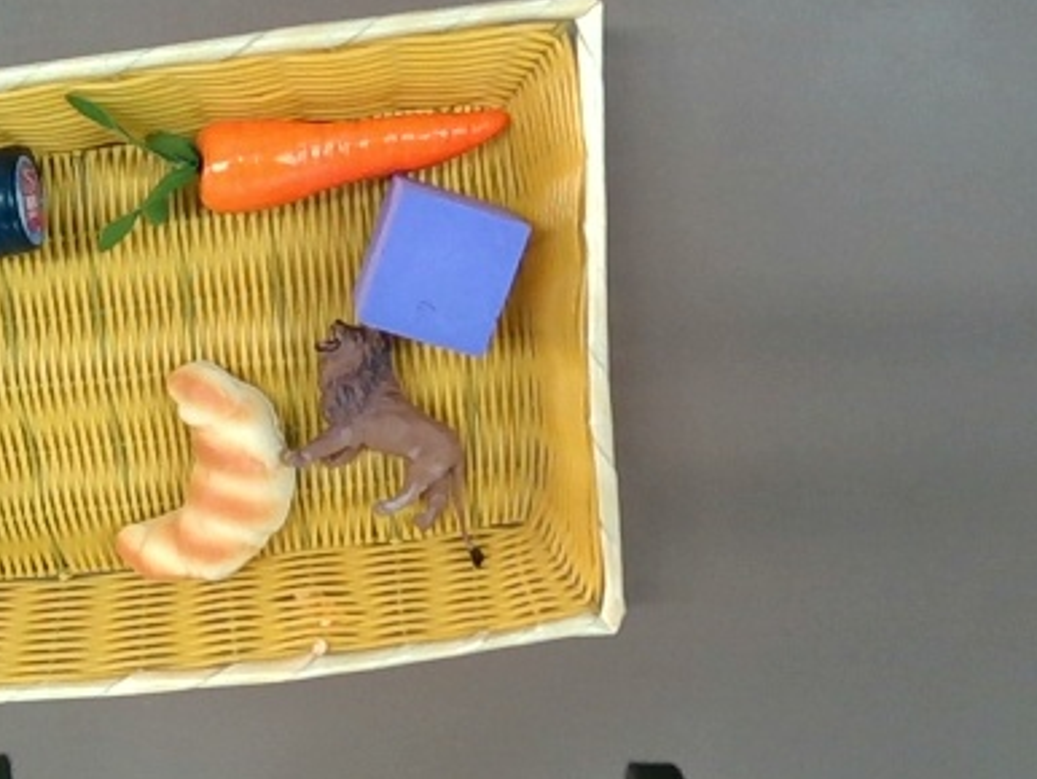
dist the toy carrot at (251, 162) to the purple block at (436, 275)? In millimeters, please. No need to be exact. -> 96 mm
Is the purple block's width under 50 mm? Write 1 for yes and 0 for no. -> 0
